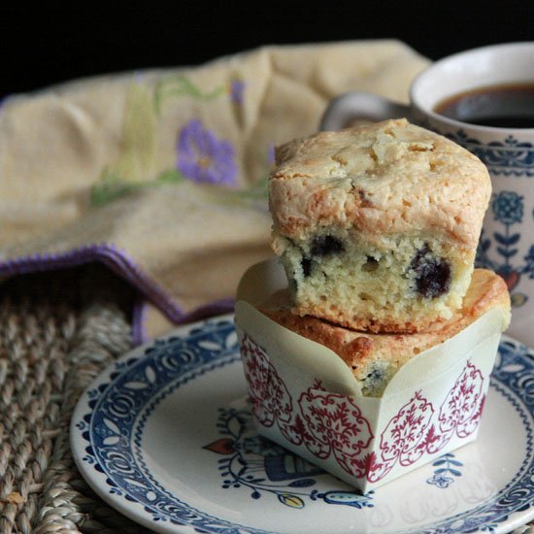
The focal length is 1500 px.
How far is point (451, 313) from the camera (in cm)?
45.6
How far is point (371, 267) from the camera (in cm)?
44.8
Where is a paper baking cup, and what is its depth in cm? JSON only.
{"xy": [338, 403], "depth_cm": 45.1}
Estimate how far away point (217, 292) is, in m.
0.604
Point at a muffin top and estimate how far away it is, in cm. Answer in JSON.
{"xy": [380, 183], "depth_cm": 44.3}
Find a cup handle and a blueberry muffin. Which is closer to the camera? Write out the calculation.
Cup handle: pixel (360, 110), depth ≈ 57.5 cm
Blueberry muffin: pixel (394, 347), depth ≈ 44.5 cm
Depths: 44.5 < 57.5
Closer: blueberry muffin
